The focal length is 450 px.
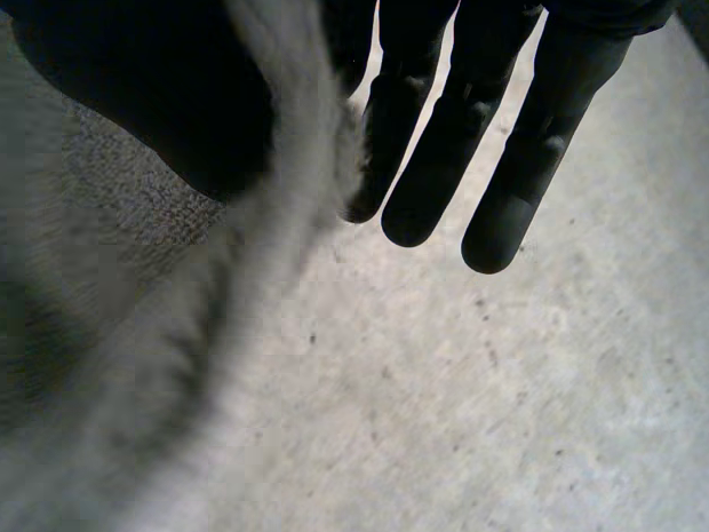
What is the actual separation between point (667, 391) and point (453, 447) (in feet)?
1.45

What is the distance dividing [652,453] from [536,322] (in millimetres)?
296

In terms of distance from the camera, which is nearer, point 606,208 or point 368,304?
point 368,304

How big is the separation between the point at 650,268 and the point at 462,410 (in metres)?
0.49

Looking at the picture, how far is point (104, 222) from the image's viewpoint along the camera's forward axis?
504 millimetres

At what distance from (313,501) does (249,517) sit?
7.4 centimetres

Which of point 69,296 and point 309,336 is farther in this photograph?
point 309,336

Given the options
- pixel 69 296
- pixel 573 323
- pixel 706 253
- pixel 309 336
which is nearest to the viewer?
pixel 69 296

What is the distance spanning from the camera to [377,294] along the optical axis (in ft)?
2.02

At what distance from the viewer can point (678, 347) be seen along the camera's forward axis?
814mm

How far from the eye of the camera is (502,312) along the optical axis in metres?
0.69

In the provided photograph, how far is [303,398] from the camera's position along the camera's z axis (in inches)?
21.55

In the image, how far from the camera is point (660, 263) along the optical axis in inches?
33.27

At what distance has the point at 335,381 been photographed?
56.7cm

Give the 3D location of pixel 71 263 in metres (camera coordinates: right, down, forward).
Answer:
(-0.308, -0.002, 0.484)

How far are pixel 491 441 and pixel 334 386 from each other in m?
0.24

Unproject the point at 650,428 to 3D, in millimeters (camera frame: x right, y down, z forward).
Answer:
(487, 268, 744)

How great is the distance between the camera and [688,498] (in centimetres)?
74.0

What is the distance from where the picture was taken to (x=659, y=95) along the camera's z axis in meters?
0.96

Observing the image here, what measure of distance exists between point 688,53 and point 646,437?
89.2cm

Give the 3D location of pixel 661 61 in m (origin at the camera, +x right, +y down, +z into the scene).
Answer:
(0.686, -0.458, 0.997)

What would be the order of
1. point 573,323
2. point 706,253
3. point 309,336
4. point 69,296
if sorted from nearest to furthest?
point 69,296 < point 309,336 < point 573,323 < point 706,253

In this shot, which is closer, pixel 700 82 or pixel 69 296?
pixel 69 296
